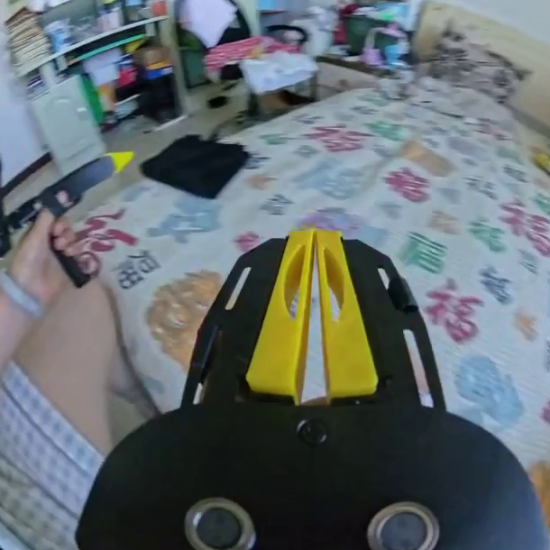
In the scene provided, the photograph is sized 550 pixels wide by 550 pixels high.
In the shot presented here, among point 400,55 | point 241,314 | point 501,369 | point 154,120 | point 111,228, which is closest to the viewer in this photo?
point 241,314

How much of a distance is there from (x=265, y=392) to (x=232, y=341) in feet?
0.060

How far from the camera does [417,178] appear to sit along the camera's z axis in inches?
21.81

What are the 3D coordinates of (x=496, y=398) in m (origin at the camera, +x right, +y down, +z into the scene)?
(0.325, 0.208, 0.272)

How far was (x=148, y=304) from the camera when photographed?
0.402m

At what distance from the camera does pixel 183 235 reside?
480 millimetres

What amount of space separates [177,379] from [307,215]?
372 mm

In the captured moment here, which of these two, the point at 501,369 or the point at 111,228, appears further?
the point at 111,228

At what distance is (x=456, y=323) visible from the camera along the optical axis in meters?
0.347

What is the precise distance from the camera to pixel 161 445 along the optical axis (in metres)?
0.049

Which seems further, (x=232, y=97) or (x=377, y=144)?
(x=232, y=97)

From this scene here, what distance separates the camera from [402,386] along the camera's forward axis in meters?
0.058

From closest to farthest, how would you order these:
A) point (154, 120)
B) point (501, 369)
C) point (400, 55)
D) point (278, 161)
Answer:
point (501, 369), point (278, 161), point (400, 55), point (154, 120)

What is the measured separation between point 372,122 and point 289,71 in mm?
563

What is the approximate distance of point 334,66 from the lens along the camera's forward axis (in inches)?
48.81

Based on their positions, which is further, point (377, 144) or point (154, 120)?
point (154, 120)

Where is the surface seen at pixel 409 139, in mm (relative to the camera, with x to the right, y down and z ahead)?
(438, -441, 677)

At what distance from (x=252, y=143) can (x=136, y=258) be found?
1.464 ft

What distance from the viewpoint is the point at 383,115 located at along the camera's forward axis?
78.3 centimetres

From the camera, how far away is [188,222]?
501mm

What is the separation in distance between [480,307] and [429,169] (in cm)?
42.5

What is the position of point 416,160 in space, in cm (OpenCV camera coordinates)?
(40.0, -32.0, 60.1)

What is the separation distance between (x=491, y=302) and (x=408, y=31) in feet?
6.104
